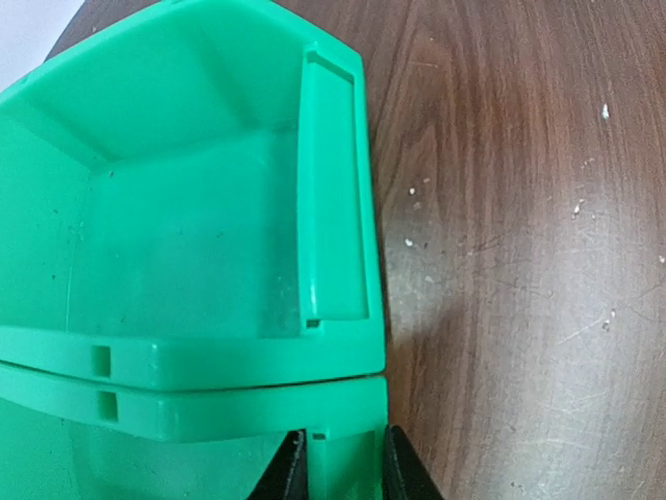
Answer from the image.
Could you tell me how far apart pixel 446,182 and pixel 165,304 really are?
13.5 centimeters
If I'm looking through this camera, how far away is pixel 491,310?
12.5 centimeters
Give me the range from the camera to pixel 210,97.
13.0 centimeters
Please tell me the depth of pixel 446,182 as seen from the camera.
13.9 centimeters
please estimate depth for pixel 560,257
12.3 centimeters
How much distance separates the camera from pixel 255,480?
12.5 centimeters
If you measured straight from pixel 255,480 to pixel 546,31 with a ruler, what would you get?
27.0 centimeters
